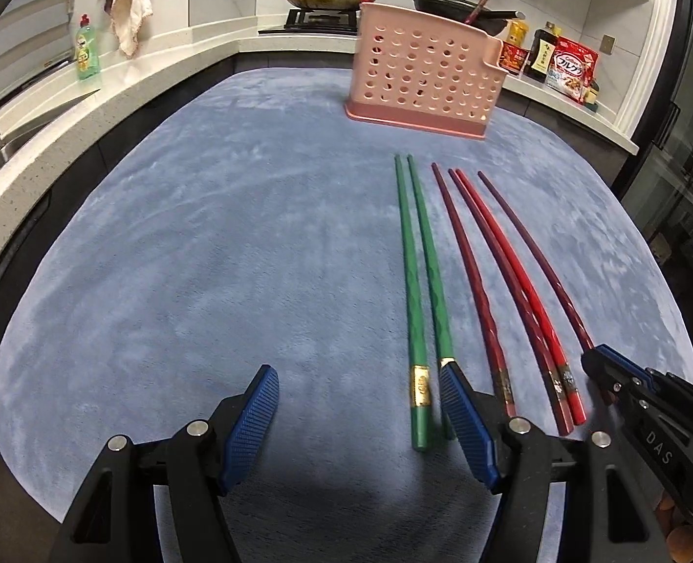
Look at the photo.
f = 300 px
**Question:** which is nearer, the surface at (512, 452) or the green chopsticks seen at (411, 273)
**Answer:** the surface at (512, 452)

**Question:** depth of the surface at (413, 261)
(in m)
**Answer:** 0.179 m

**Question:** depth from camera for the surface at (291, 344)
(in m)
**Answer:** 0.139 m

